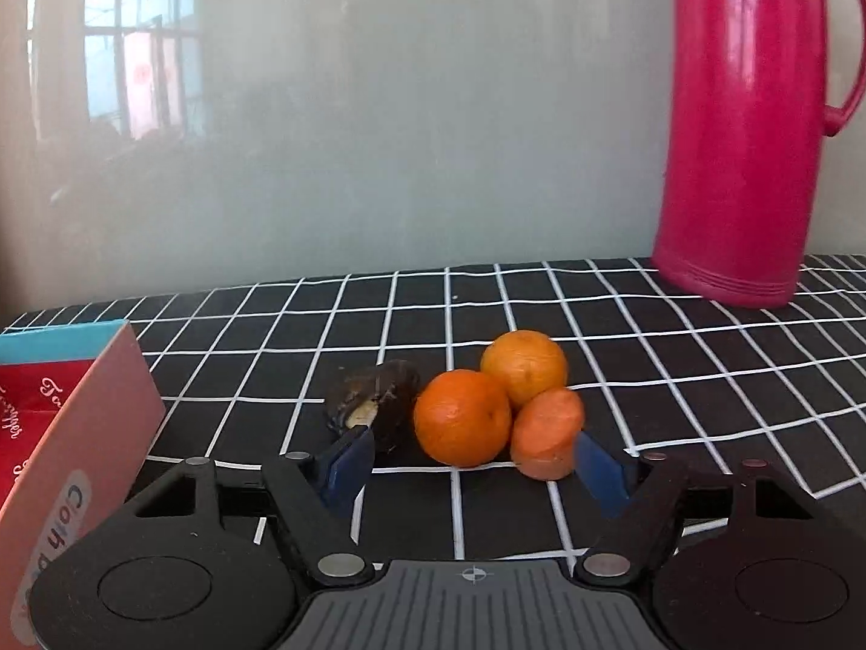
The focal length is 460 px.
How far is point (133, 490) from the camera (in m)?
0.154
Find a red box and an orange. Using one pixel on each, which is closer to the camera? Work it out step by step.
Red box: pixel (99, 392), depth ≈ 14.2 cm
Orange: pixel (462, 414), depth ≈ 16.8 cm
Comparison: 14.2 < 16.8
Answer: red box
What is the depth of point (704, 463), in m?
0.175
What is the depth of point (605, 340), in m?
0.262
